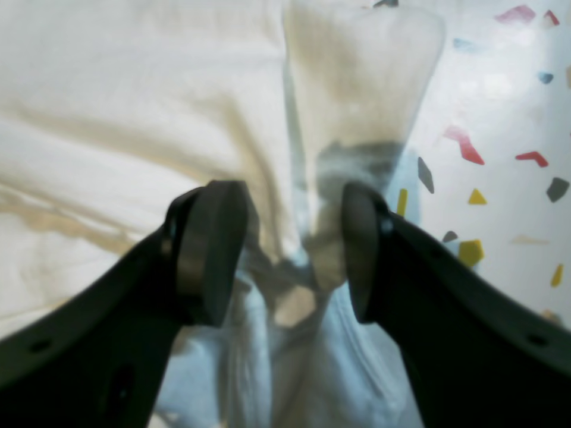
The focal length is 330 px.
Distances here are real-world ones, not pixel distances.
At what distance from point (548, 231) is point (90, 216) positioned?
18.3cm

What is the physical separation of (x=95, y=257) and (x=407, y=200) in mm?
126

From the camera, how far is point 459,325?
0.061m

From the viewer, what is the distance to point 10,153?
12.8 centimetres

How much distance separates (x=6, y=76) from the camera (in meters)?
0.140

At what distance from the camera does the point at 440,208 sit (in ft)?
0.455

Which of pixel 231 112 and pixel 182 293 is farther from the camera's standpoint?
pixel 231 112

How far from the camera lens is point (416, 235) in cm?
8.3

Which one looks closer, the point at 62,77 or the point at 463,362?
the point at 463,362

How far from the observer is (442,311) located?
0.066 meters

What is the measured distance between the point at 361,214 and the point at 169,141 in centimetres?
7.4

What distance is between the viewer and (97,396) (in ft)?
0.198

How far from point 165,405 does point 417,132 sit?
0.155 m

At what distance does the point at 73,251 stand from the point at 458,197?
155 millimetres

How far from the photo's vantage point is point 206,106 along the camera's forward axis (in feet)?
0.392

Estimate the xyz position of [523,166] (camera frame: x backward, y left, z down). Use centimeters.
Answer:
(-13.9, -10.2, -2.1)

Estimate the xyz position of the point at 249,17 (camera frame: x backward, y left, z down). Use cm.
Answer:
(-14.1, 1.6, -8.5)

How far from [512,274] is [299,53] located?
0.409 feet

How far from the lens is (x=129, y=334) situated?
0.227 feet

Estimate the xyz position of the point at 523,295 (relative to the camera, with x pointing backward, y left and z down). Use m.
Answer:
(-0.135, -0.099, 0.034)

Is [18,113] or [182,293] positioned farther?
[18,113]
